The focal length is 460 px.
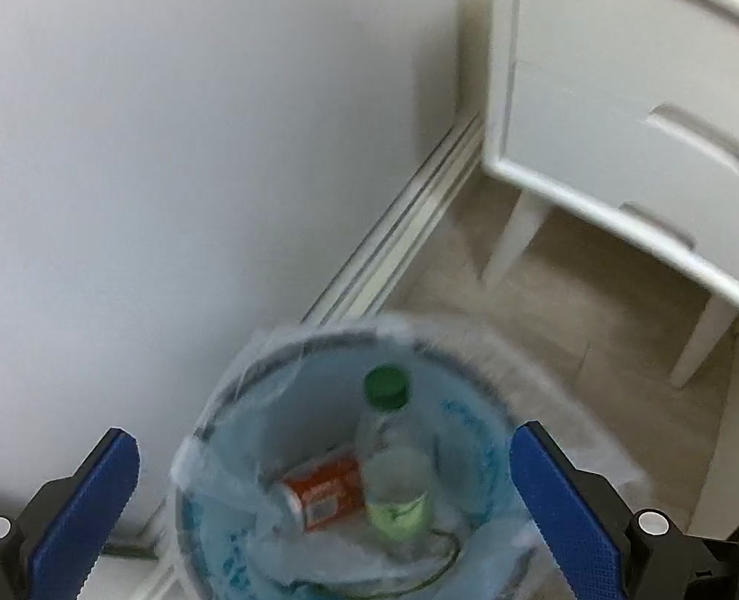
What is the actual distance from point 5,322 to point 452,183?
2.047 feet

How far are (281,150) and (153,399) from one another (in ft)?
0.793

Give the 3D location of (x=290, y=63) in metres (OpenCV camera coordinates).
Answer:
(-0.060, -0.189, 0.328)

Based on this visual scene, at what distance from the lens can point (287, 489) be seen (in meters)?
0.340

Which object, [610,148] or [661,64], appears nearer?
[661,64]

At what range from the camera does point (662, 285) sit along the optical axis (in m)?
0.688

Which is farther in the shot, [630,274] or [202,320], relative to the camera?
[630,274]

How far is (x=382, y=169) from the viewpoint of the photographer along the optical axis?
1.794 ft

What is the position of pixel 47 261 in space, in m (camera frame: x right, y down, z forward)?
(-0.186, -0.023, 0.218)

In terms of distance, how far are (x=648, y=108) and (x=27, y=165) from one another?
0.423 m

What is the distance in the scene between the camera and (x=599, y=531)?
65mm

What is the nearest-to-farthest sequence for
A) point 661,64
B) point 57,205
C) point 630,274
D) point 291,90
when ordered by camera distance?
point 57,205 < point 661,64 < point 291,90 < point 630,274

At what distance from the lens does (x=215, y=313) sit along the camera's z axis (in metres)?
0.386

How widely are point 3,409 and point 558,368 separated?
668 millimetres

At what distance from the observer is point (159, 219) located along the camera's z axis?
28.7 cm

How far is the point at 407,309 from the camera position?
0.710 meters

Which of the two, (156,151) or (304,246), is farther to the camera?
(304,246)

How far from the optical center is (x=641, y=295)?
2.243 ft

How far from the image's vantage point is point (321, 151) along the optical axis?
0.422m

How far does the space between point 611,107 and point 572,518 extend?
352 millimetres

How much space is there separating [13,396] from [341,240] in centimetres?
38.7

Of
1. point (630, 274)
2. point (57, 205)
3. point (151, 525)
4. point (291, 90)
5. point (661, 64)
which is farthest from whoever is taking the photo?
point (630, 274)

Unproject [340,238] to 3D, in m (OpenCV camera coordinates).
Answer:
(-0.033, -0.071, 0.530)
